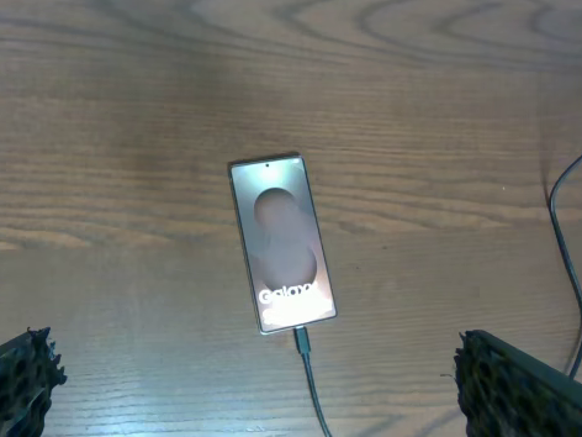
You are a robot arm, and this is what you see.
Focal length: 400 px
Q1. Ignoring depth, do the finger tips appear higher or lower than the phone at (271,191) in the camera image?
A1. Lower

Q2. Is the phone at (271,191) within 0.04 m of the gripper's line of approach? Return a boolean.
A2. False

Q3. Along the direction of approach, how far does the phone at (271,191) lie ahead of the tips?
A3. 11.4 in

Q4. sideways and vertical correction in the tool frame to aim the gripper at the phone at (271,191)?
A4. Right 1.0 in and down 3.1 in

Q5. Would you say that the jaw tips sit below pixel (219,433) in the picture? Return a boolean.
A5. False

